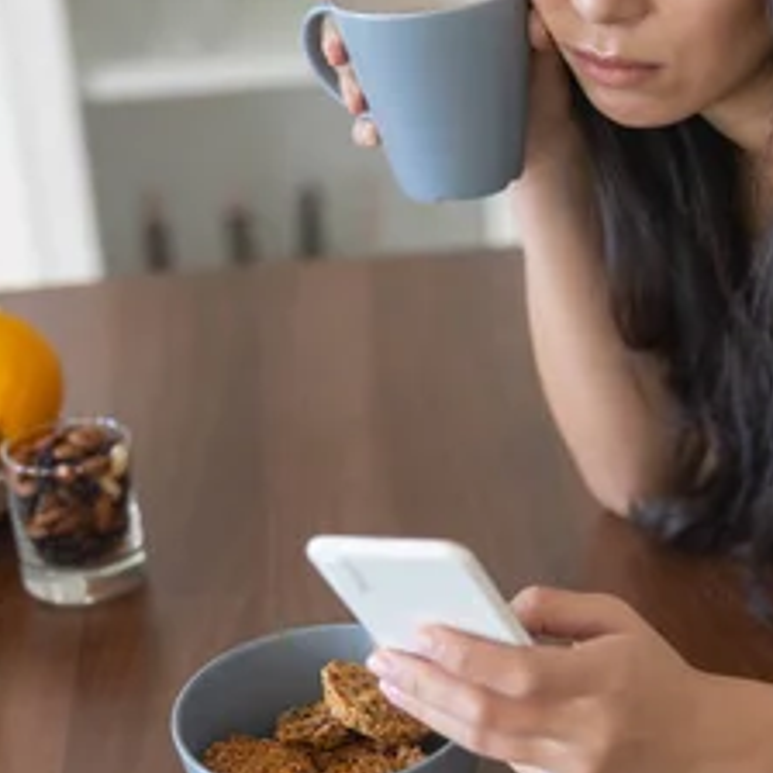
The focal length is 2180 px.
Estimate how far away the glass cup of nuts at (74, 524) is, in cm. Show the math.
Opposite edges: (60, 423), (91, 605)
Physical size: about 9.9 cm
Size in the image = sqrt((91 - 60)^2 + (605 - 423)^2) = 185 px
Depth = focal length * physical size / size in the image = 2180 * 9.9 / 185 = 116.7 cm
